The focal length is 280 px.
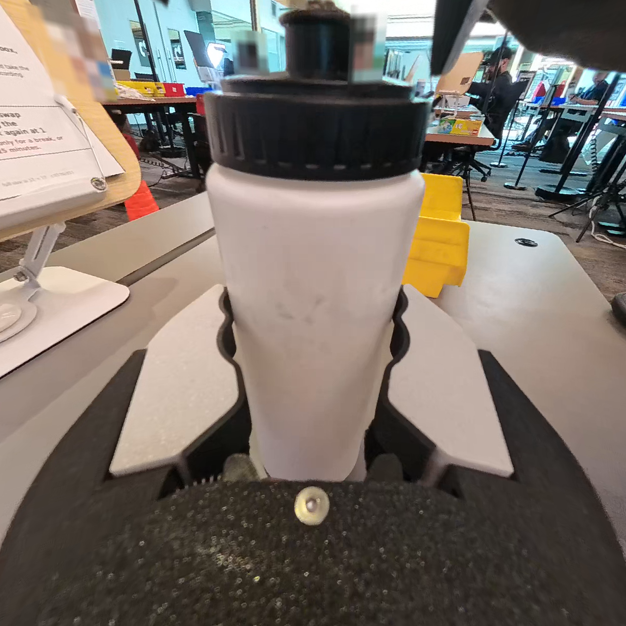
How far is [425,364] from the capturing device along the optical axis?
82 millimetres

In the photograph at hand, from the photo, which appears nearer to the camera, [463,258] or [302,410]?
[302,410]

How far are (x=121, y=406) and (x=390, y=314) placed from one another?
9.2 cm

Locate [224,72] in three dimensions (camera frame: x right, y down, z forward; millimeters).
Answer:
(-1033, -2862, 3351)

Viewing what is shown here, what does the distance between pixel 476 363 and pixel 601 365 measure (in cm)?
29.9

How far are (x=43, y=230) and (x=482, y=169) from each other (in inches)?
183.29

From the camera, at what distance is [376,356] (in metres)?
0.12

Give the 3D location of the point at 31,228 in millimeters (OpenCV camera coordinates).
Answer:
(-227, -68, 233)

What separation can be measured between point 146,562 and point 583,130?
14.740 feet

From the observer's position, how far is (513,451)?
0.06 metres

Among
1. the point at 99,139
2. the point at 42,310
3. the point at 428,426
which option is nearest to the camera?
the point at 428,426

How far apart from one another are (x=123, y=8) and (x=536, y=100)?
21.921 ft

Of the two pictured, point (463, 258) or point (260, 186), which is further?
point (463, 258)

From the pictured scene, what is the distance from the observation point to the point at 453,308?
1.107ft

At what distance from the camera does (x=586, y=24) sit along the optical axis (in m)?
0.15

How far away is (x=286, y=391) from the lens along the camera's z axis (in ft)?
0.38

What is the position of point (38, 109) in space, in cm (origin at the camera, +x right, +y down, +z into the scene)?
(-23.9, -17.8, 24.9)

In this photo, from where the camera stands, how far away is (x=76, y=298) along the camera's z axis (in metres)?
0.34

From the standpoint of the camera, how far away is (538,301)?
35.1cm

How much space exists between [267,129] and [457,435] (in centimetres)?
8.1

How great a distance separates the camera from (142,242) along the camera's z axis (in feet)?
1.53

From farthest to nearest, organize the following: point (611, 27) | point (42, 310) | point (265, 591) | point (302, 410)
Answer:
1. point (42, 310)
2. point (611, 27)
3. point (302, 410)
4. point (265, 591)

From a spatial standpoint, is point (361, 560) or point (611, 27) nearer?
point (361, 560)
